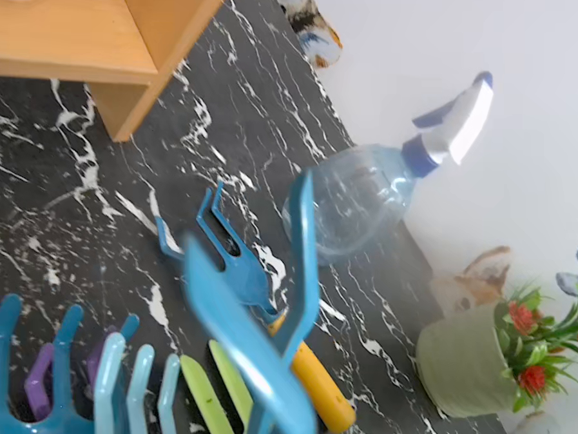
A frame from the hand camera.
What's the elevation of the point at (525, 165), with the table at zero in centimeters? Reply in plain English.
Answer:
Its height is 14.2 cm.
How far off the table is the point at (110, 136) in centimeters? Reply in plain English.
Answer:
It's 0.0 cm up.
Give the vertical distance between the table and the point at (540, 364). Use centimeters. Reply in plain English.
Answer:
It's 11.0 cm up.
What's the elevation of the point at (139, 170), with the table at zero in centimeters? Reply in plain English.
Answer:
It's 0.0 cm up.
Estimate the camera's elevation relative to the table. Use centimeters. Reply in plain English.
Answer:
The camera is at 25.1 cm.
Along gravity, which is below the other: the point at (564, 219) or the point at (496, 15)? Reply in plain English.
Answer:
The point at (564, 219) is lower.
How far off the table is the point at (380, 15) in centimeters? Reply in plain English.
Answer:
Its height is 8.2 cm.
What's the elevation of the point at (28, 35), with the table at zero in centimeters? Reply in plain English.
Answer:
It's 7.5 cm up.
